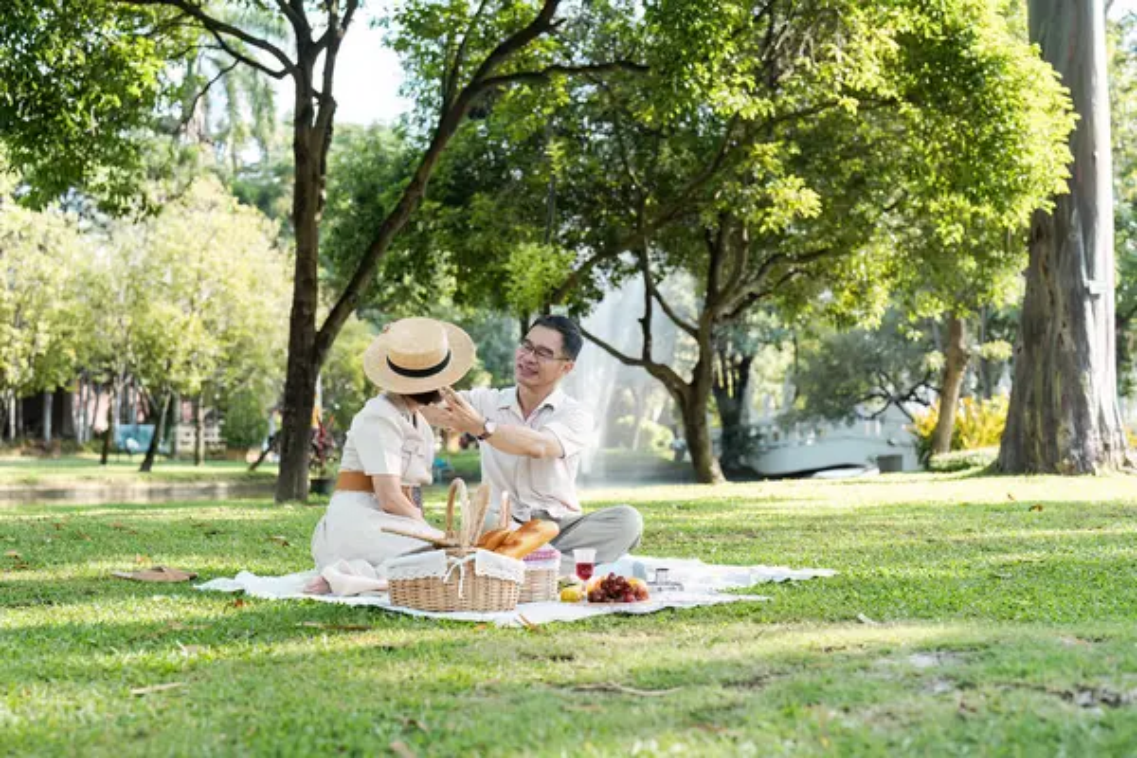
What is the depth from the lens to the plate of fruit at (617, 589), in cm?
629.7
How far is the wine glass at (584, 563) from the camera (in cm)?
708.2
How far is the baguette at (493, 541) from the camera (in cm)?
650.8
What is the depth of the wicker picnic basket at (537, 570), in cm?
648.0
